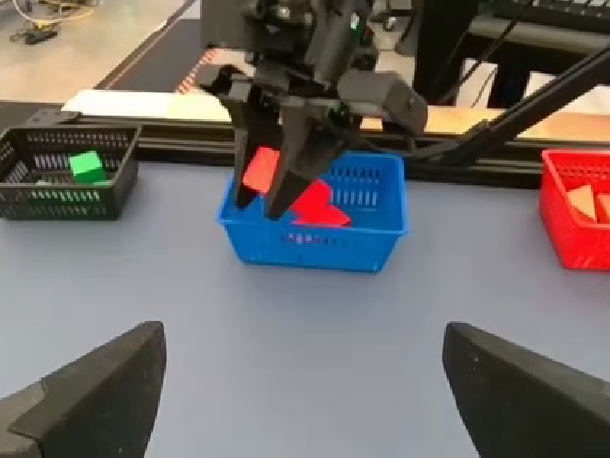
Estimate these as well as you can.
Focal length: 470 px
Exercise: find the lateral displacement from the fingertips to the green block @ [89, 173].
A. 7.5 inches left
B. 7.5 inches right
A
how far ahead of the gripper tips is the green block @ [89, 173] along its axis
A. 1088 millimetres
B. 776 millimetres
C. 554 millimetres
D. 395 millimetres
D
